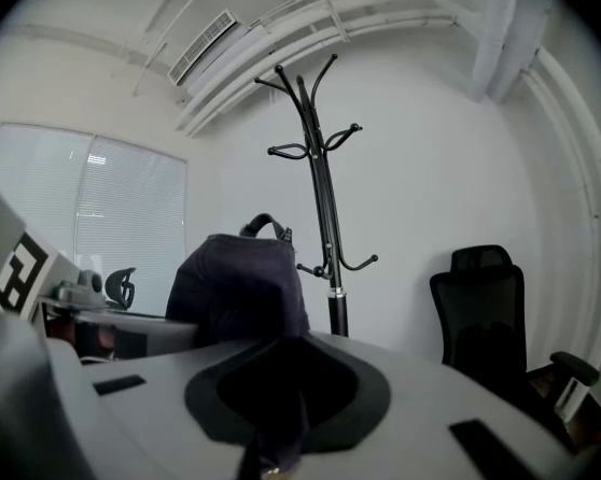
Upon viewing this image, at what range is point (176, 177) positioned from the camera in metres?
1.500

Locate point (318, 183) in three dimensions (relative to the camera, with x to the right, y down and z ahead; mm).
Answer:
(48, -151, 425)

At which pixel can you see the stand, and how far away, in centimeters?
(321,193), 41.9 centimeters

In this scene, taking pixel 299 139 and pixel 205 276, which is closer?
pixel 205 276

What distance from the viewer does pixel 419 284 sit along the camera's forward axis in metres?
0.800

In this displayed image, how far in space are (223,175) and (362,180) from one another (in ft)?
4.808

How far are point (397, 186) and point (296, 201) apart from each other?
68.7cm

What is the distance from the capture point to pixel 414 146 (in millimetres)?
831

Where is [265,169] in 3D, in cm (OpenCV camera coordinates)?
(-30.3, -62.9, 136.5)

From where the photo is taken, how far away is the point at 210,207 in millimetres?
1721

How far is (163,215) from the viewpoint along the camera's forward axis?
1.356 metres

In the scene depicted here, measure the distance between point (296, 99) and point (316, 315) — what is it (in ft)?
3.893

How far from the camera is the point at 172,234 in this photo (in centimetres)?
141.6

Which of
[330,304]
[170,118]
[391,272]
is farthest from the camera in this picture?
[170,118]

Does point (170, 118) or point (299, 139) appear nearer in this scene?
point (299, 139)

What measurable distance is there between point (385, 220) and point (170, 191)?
6.638 feet

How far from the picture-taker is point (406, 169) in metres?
0.856

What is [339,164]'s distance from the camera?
1.053 m
